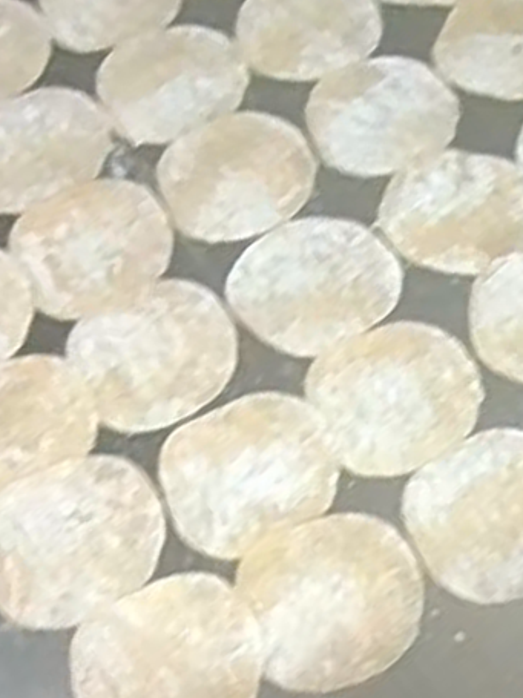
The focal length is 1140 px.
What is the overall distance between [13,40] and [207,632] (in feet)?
1.192

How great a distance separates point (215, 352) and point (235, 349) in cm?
1.0

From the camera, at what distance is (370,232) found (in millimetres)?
606

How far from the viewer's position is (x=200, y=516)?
1.738 ft

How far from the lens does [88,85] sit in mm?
659

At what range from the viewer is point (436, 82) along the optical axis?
0.655m

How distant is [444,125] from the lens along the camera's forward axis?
640 mm

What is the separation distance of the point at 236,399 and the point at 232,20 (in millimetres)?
242

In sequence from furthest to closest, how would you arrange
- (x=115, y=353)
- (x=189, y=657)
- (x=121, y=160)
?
(x=121, y=160), (x=115, y=353), (x=189, y=657)

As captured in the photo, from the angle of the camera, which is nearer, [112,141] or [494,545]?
[494,545]

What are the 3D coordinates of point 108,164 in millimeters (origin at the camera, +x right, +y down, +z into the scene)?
(-83, -98, 629)

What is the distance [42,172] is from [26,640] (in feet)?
0.842

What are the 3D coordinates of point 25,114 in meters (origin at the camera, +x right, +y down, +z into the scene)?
(-0.130, -0.128, 0.644)

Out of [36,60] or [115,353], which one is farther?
[36,60]

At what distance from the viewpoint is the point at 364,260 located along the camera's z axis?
0.599 m

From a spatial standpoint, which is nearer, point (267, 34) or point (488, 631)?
point (488, 631)

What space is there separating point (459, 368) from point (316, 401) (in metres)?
0.073

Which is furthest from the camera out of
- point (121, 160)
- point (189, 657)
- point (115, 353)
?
point (121, 160)

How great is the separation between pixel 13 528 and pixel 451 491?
20.7cm

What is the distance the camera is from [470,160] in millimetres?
628

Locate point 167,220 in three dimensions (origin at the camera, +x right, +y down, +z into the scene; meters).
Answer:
(-0.050, -0.067, 0.614)

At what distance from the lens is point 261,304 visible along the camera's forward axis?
0.587 meters

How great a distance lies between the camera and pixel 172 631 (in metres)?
0.503
